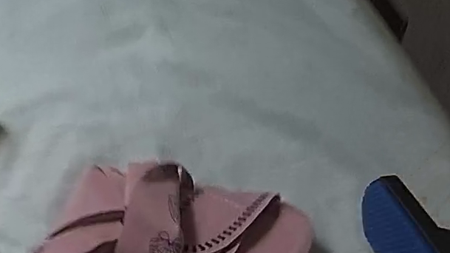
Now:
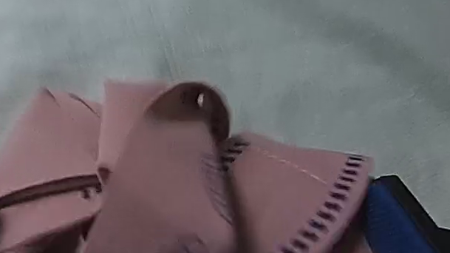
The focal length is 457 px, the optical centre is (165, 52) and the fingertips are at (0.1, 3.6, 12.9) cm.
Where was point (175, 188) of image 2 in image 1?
[155, 211]
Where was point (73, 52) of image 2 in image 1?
[111, 144]
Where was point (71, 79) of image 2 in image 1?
[111, 160]
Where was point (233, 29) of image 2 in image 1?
[204, 124]
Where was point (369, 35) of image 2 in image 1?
[289, 119]
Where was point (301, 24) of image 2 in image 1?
[245, 115]
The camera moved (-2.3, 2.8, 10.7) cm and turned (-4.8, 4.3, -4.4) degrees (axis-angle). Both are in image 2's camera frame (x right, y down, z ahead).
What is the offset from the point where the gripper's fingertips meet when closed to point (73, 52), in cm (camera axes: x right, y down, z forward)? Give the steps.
In image 1: (111, 144)
Lens distortion: small
Corrected for the turn = (111, 144) rotated by (4.8, -4.3, 4.4) degrees = (71, 100)
Shift in y = 100 - 52 = 48 px
Pixels from centre = 100 - 52 = 48 px
Depth = (focal length * move down - pixels from centre * move ahead) / shift = (457 * 2.8 - 48 * 10.7) / 48 = (1279.6 - 513.6) / 48 = 766 / 48 = 16.0 cm
Right of the camera = (x - centre x) * depth / focal length = (73 - 165) * 16.0 / 457 = -3.2 cm
Down from the camera = (y - centre y) * depth / focal length = (52 - 52) * 16.0 / 457 = 0.0 cm
Offset = (right, down, depth) - fingertips = (-3.2, 0.0, 16.0) - (0.1, 3.6, 12.9) = (-3.3, -3.6, 3.1) cm
Between the fingers? no
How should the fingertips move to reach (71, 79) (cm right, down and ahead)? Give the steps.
In image 1: (111, 160)
Lens distortion: too large to triangulate
Depth ~ 14.7 cm
Right of the camera = (x - centre x) * depth / focal length = (71 - 165) * 14.7 / 457 = -3.0 cm
Down from the camera = (y - centre y) * depth / focal length = (79 - 52) * 14.7 / 457 = 0.9 cm
Offset = (right, down, depth) - fingertips = (-3.0, 0.9, 14.7) - (0.1, 3.6, 12.9) = (-3.1, -2.7, 1.8) cm
Between the fingers? no
